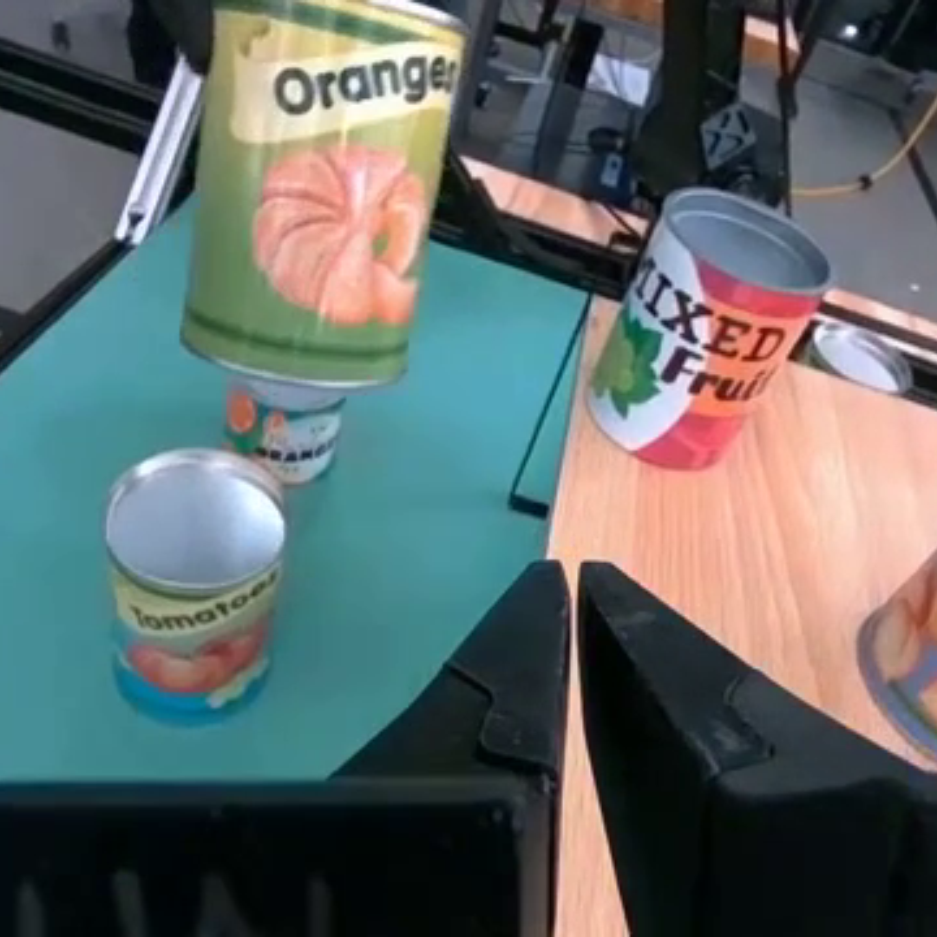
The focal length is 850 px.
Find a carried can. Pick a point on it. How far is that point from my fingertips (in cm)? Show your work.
Where the fingertips would meet: pixel (589, 608), depth: about 10.9 cm
Carried can: pixel (337, 68), depth: about 20.1 cm
Ahead = object depth - fingertip depth = 20.1 - 10.9 = 9.2 cm
Right of the fingertips: about -5.1 cm
Down from the fingertips: about -11.3 cm
Distance = sqrt(ahead^2 + right^2 + down^2) = sqrt(9.2^2 + (-5.1)^2 + (-11.3)^2) = 15.4 cm
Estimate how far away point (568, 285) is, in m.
0.668
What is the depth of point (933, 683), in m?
0.251
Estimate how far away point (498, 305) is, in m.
0.631
